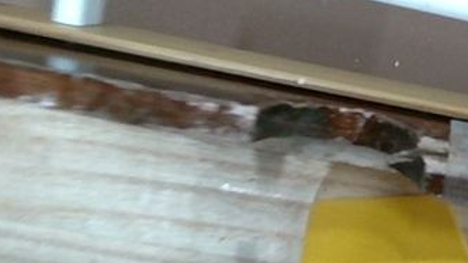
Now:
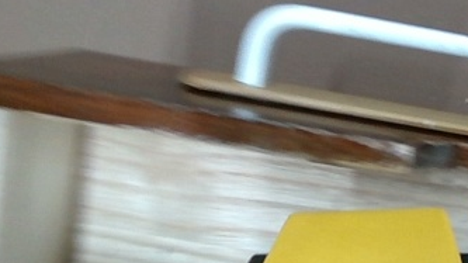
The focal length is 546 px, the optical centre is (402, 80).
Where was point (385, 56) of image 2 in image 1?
[302, 10]
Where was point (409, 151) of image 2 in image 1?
[253, 114]
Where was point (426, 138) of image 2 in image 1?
[290, 99]
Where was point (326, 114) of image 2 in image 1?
[163, 65]
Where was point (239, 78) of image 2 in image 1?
[55, 15]
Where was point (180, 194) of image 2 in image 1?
[8, 166]
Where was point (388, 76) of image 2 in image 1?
[305, 33]
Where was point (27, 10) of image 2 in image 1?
out of view
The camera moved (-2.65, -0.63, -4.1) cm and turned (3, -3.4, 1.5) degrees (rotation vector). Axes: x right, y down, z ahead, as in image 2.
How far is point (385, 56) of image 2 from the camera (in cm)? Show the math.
Same point in image 1: (302, 10)
Lens distortion: small
Without the rotation = (302, 10) rotated by (-3, 3.4, -1.5) degrees = (334, 42)
Shift in x = 334 − 385 = -51 px
Pixels from centre = 334 − 402 = -68 px
Depth = (focal length × move right − pixels from centre × move ahead) / shift = (546 × (-2.65) − (-68) × (-4.1)) / (-51) = (-1446.9 − 278.8) / (-51) = -1725.7 / (-51) = 33.8 cm
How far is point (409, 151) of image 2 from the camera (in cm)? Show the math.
Same point in image 1: (253, 114)
Lens distortion: small
Without the rotation = (253, 114) rotated by (-3, 3.4, -1.5) degrees = (288, 146)
Shift in x = 288 − 409 = -121 px
Pixels from centre = 288 − 402 = -114 px
Depth = (focal length × move right − pixels from centre × move ahead) / shift = (546 × (-2.65) − (-114) × (-4.1)) / (-121) = (-1446.9 − 467.4) / (-121) = -1914.3 / (-121) = 15.8 cm
